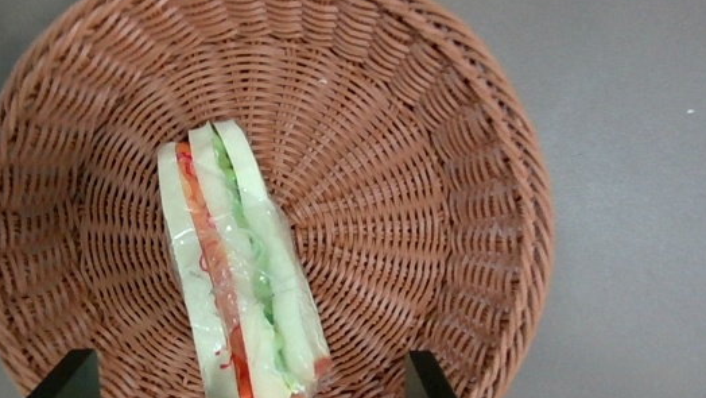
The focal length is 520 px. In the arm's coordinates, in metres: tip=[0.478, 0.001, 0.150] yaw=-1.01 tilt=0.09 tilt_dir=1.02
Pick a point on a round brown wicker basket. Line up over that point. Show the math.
Round brown wicker basket: pixel (426, 131)
Spot straight below the gripper: (268, 313)
Offset right in the image ~ 0.082 m
Offset up in the image ~ 0.074 m
Image right, in the arm's axes = (cos(yaw), sin(yaw)) = (cos(-1.01), sin(-1.01)) = (0.532, -0.847)
Image up, in the arm's axes = (-sin(yaw), cos(yaw)) = (0.847, 0.532)
Move = offset right * image right + offset up * image up = 0.082 * (0.532, -0.847) + 0.074 * (0.847, 0.532) = (0.106, -0.030) m
New position = tip + move = (0.478, 0.001) + (0.106, -0.030) = (0.584, -0.029) m
Distance to move = sqrt(0.106**2 + (-0.030)**2) = 0.110 m
Lined up already (within 0.02 m)? 0.110 >= 0.02, so no
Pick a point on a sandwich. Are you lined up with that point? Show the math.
Sandwich: pixel (244, 281)
Spot straight below the gripper: (268, 313)
Offset right in the image ~ -0.010 m
Offset up in the image ~ 0.010 m
Image right, in the arm's axes = (cos(yaw), sin(yaw)) = (cos(-1.01), sin(-1.01)) = (0.532, -0.847)
Image up, in the arm's axes = (-sin(yaw), cos(yaw)) = (0.847, 0.532)
Move = offset right * image right + offset up * image up = -0.010 * (0.532, -0.847) + 0.010 * (0.847, 0.532) = (0.003, 0.014) m
New position = tip + move = (0.478, 0.001) + (0.003, 0.014) = (0.481, 0.015) m
Distance to move = sqrt(0.003**2 + 0.014**2) = 0.014 m
Lined up (within 0.02 m)? 0.014 < 0.02, so yes
